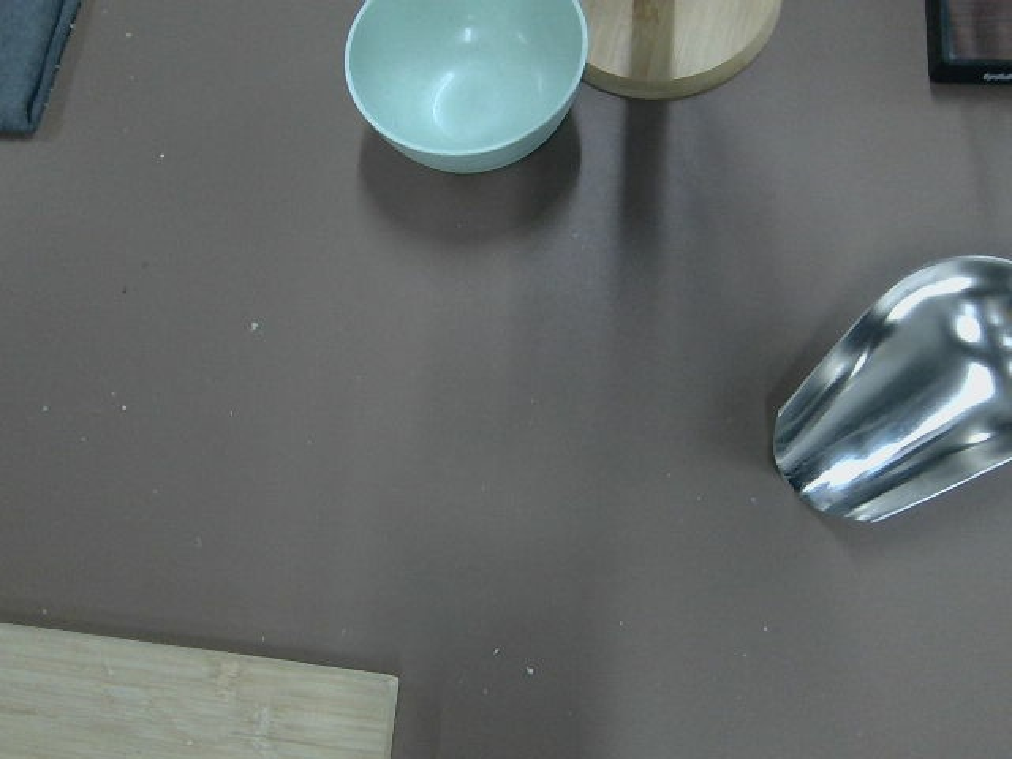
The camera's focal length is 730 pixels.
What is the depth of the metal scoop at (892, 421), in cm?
35.5
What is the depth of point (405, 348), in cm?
41.5
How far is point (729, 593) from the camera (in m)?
0.36
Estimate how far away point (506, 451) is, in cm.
39.5
